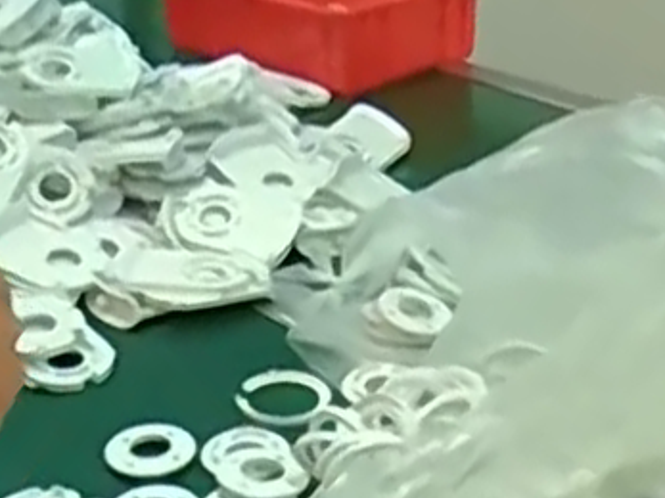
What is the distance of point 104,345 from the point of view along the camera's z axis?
2.374ft

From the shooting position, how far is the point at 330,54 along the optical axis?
123.7 cm

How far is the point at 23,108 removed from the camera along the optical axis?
2.912ft

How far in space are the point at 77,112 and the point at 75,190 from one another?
0.07 m

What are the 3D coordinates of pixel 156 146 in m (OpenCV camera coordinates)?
(-0.129, -0.074, 0.901)

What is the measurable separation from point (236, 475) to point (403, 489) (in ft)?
0.46

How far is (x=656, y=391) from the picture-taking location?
50.4 centimetres

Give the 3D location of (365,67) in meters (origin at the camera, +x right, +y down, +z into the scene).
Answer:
(0.032, -0.180, 1.239)

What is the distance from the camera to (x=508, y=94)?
4.364 feet

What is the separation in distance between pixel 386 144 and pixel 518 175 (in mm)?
280

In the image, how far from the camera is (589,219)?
0.74m

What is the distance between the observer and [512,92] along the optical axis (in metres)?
1.33

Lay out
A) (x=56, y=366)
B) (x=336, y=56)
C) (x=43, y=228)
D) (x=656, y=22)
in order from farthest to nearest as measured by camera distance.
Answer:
(x=656, y=22), (x=336, y=56), (x=43, y=228), (x=56, y=366)

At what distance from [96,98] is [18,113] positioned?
5.7 cm

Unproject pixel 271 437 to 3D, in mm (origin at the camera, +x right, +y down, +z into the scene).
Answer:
(-32, 98, 633)

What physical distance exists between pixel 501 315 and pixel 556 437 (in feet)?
0.40

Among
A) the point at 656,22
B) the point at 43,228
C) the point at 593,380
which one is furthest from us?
the point at 656,22

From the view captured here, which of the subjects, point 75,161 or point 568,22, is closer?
point 75,161

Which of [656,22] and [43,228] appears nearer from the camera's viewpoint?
[43,228]

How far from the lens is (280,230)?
0.84 meters

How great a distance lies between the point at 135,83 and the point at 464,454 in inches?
20.59

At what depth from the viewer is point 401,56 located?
1249mm

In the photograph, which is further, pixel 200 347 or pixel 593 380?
pixel 200 347
